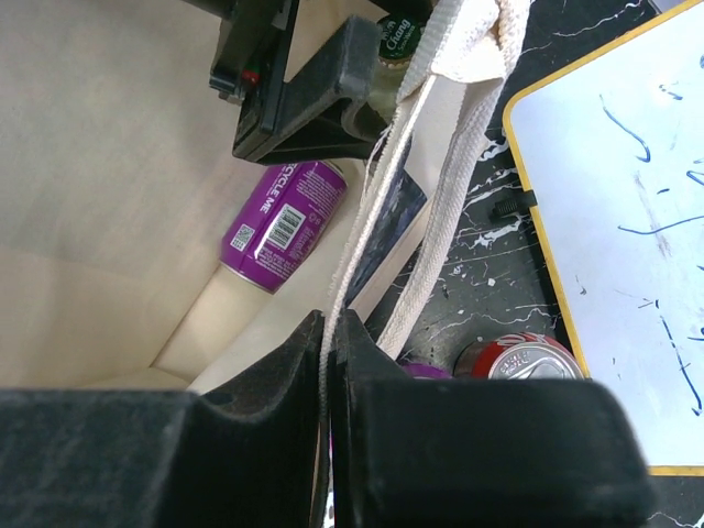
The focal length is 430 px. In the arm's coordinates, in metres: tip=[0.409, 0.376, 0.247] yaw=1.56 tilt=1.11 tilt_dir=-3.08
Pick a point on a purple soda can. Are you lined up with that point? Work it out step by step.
Purple soda can: pixel (282, 220)
Going straight down, the gripper lands at: (372, 347)
Gap right in the image ≈ -0.063 m
Gap up in the image ≈ 0.090 m
Image right, in the arm's axes = (cos(yaw), sin(yaw)) = (cos(1.56), sin(1.56)) = (0.011, 1.000)
Image up, in the arm's axes = (-sin(yaw), cos(yaw)) = (-1.000, 0.011)
Move = gap right × image right + gap up × image up = -0.063 × (0.011, 1.000) + 0.090 × (-1.000, 0.011) = (-0.091, -0.062) m
New position = tip + move = (0.409, 0.376) + (-0.091, -0.062) = (0.318, 0.314) m
Distance to move = √((-0.091)² + (-0.062)²) = 0.110 m
Lined up (within 0.02 m)? 0.110 ≥ 0.02, so no
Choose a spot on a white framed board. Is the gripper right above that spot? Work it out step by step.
White framed board: pixel (605, 134)
Going straight down, the gripper lands at: (372, 347)
Gap right in the image ≈ 0.175 m
Gap up in the image ≈ 0.147 m
Image right, in the arm's axes = (cos(yaw), sin(yaw)) = (cos(1.56), sin(1.56)) = (0.011, 1.000)
Image up, in the arm's axes = (-sin(yaw), cos(yaw)) = (-1.000, 0.011)
Move = gap right × image right + gap up × image up = 0.175 × (0.011, 1.000) + 0.147 × (-1.000, 0.011) = (-0.145, 0.177) m
New position = tip + move = (0.409, 0.376) + (-0.145, 0.177) = (0.264, 0.553) m
Distance to move = √((-0.145)² + 0.177²) = 0.229 m
Lined up (within 0.02 m)? 0.229 ≥ 0.02, so no
